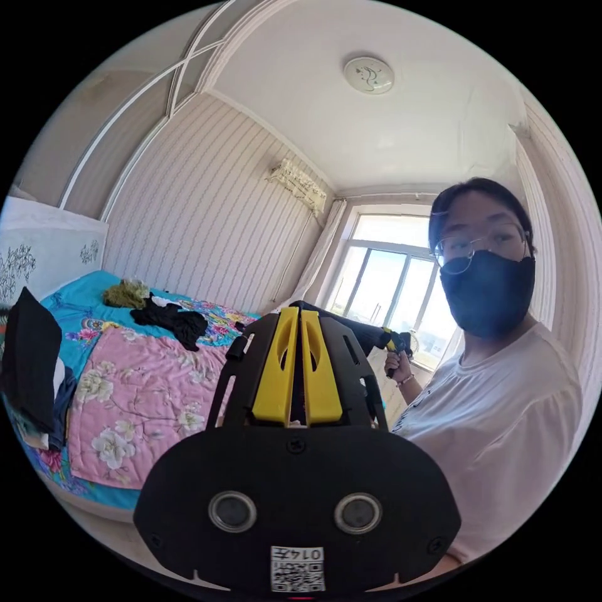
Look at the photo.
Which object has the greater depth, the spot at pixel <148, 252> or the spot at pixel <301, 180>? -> spot at pixel <301, 180>
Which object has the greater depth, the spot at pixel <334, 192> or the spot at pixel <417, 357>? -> spot at pixel <334, 192>
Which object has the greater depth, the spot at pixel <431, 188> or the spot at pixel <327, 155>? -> spot at pixel <327, 155>
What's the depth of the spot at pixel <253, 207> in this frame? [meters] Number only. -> 1.95
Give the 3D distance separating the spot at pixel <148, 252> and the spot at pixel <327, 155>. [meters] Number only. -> 2.49
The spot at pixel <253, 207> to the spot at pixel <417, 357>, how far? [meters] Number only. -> 2.62
